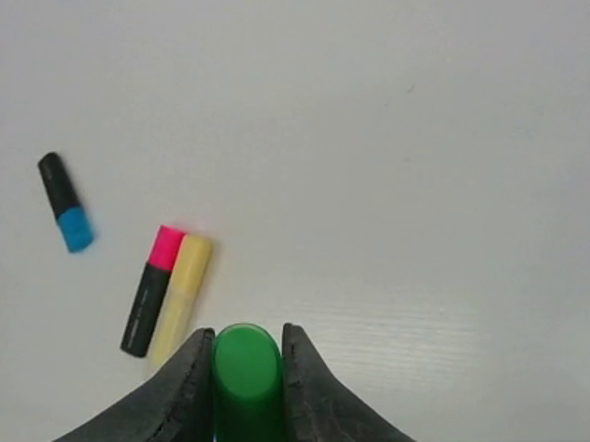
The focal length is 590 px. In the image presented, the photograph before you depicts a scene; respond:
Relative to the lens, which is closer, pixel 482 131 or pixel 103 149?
pixel 482 131

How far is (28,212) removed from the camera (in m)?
0.552

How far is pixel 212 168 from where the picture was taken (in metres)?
0.470

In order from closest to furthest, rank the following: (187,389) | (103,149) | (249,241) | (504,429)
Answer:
1. (187,389)
2. (504,429)
3. (249,241)
4. (103,149)

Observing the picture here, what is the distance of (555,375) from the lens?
32.8 centimetres

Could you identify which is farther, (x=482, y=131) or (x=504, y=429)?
(x=482, y=131)

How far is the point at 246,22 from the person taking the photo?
1.625 feet

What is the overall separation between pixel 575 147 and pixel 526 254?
7.0 cm

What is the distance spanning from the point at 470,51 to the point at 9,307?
1.468 feet

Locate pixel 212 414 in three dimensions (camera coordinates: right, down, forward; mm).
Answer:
(-16, 37, 109)

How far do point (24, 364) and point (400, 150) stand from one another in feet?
1.220

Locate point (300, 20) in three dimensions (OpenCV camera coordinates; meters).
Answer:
(0.004, -0.157, 0.472)

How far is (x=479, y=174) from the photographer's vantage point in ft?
1.239

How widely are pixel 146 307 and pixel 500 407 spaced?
0.262 metres

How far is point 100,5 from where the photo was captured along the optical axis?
23.01 inches

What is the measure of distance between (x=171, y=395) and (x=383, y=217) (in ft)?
1.033

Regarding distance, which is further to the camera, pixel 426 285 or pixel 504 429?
pixel 426 285

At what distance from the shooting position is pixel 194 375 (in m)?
0.105

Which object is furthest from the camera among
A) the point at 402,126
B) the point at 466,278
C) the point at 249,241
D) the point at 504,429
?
the point at 249,241

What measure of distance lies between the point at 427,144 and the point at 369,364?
0.150 m

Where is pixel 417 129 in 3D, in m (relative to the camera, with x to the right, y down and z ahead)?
(0.082, -0.061, 0.404)

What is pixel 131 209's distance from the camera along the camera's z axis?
19.56 inches

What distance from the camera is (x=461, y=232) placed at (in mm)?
373
